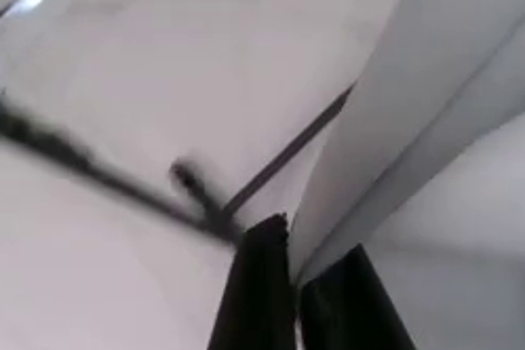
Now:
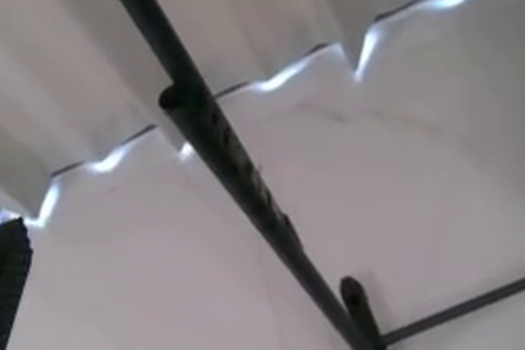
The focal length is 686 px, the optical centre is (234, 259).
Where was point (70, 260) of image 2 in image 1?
out of view
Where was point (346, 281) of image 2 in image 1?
[175, 167]
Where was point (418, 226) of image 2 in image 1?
[224, 88]
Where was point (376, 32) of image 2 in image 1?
out of view
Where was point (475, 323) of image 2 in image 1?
[304, 161]
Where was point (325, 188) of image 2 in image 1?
[127, 83]
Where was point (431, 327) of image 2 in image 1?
[269, 179]
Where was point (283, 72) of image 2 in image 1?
out of view
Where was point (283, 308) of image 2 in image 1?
[129, 214]
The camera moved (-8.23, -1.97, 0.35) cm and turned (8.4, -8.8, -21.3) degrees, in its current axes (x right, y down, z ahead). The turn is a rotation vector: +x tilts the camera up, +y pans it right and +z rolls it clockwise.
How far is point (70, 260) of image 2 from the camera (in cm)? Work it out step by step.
Same point in image 1: out of view, so can't triangulate
Depth ~ 149.8 cm
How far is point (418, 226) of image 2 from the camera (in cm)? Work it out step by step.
Same point in image 1: (224, 88)
Lens distortion: small
Without the rotation = (224, 88) rotated by (-8.4, 8.8, 21.3) degrees = (371, 215)
Parallax in x = 371 - 418 = -47 px
Pixels from centre = 371 - 234 = 137 px
Depth = (focal length * move right - pixels from centre * move ahead) / parallax = (686 * (-8.23) - 137 * 0.35) / (-47) = (-5645.78 - 47.95) / (-47) = -5693.73 / (-47) = 121.1 cm
